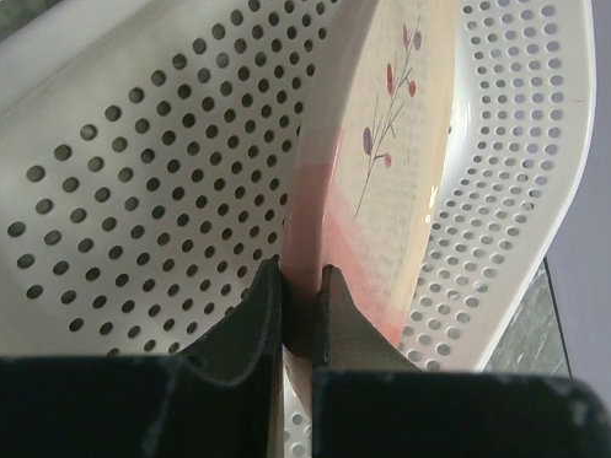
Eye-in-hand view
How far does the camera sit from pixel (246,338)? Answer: 0.089 m
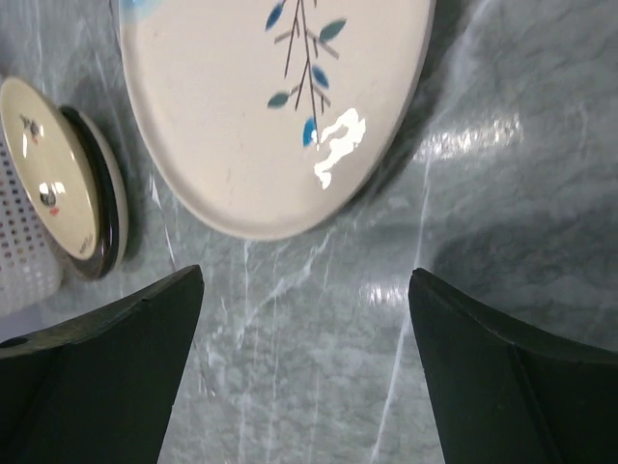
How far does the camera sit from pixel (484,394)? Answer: 0.080 m
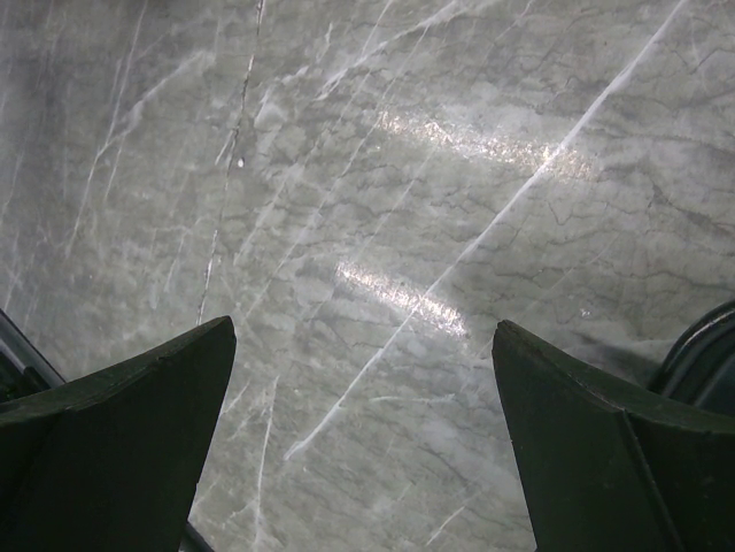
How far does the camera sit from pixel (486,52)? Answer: 0.181 m
